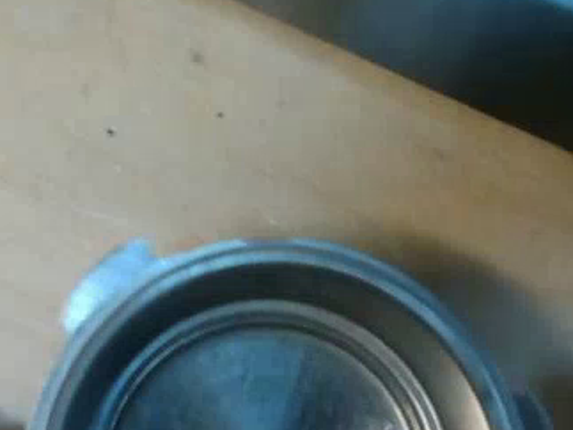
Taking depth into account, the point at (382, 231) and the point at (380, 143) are 0.5 in apart.
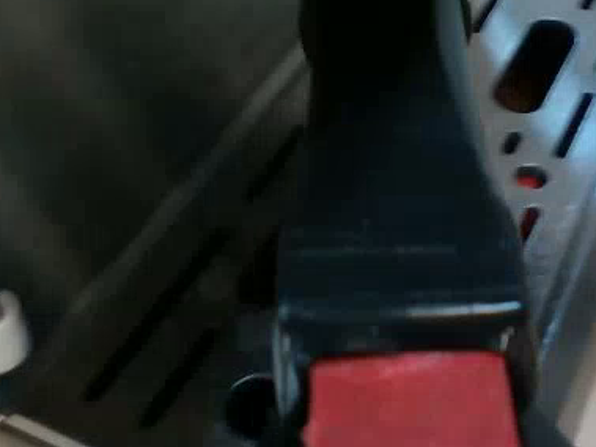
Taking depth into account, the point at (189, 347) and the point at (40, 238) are 1.8 in apart.
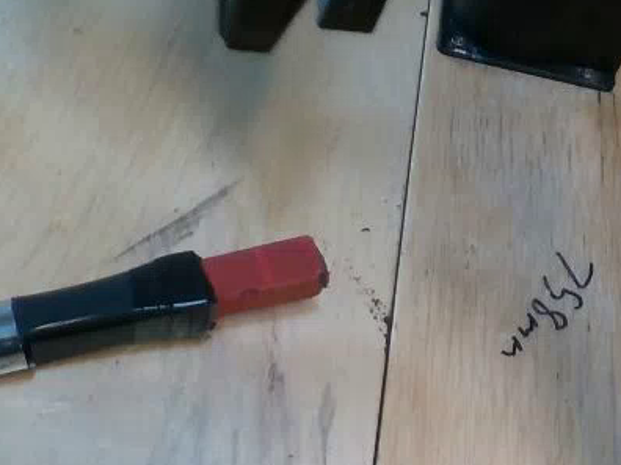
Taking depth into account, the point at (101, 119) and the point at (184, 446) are 6.4 in apart.
